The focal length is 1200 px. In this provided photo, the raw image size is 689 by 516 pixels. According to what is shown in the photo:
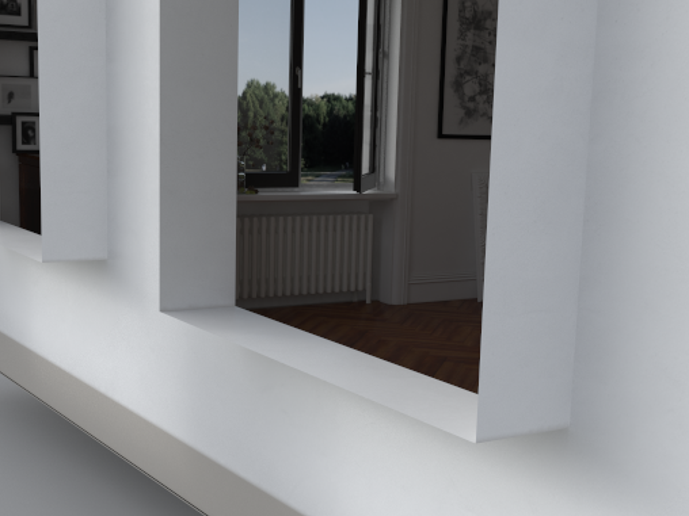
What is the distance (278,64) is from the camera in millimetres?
9209

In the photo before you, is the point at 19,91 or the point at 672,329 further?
the point at 19,91

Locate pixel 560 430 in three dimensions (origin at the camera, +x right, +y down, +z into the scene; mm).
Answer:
(547, 435, 2993)

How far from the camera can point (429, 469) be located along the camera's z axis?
3496 millimetres

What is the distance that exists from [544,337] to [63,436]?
4.92m

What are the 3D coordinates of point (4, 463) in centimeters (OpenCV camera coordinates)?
(-185, 113, 669)

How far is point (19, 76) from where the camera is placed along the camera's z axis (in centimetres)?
789

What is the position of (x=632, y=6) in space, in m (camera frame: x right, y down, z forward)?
(0.66, -0.57, 2.73)

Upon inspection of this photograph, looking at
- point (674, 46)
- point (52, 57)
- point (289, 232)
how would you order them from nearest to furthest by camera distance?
point (674, 46)
point (52, 57)
point (289, 232)

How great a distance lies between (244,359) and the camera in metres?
4.47

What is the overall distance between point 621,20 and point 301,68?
6676 millimetres

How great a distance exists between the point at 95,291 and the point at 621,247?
3479mm

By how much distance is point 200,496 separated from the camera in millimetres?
4875

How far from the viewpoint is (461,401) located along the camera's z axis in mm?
3199

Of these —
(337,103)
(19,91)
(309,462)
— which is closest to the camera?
(309,462)

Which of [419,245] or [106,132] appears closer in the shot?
[106,132]

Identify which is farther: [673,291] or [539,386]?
[539,386]

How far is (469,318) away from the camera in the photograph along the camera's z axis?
30.1 feet

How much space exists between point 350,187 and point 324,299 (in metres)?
0.93

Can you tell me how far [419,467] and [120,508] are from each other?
113 inches

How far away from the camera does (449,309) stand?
31.4 ft

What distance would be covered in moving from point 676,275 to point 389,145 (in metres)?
7.03

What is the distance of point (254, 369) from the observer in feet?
14.5
